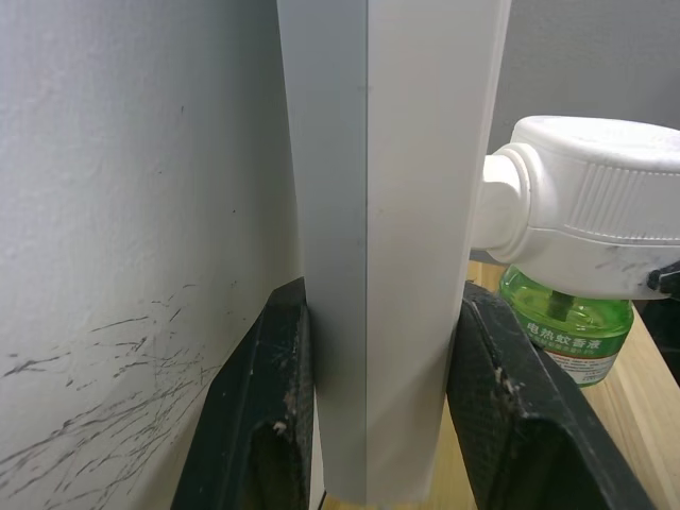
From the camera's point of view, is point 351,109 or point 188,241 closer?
point 351,109

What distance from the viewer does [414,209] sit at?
0.065 meters

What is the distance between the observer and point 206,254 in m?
0.091

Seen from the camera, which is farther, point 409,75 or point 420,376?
point 420,376

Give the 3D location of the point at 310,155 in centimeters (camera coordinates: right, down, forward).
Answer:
(-0.4, -1.5, 6.4)

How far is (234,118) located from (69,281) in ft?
0.153

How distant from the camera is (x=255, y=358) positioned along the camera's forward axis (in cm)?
6.8

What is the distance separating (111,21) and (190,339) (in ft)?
0.203

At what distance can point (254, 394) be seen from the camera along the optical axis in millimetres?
62

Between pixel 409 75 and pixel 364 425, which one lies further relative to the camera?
pixel 364 425

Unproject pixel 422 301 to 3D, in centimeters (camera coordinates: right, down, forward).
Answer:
(1.4, 0.8, 7.1)

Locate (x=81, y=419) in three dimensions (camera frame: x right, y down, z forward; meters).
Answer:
(-0.045, 0.029, 0.072)

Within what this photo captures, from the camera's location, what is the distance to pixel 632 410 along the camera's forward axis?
30.2 cm

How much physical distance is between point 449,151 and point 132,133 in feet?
0.172

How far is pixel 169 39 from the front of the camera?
0.239ft

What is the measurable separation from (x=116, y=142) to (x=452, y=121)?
0.176ft

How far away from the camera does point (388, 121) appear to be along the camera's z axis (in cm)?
6.0

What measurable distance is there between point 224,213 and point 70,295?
1.42 inches

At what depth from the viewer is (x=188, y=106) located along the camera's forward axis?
7.9 centimetres

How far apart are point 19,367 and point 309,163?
0.174 ft

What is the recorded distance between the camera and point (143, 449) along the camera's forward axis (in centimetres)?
8.7
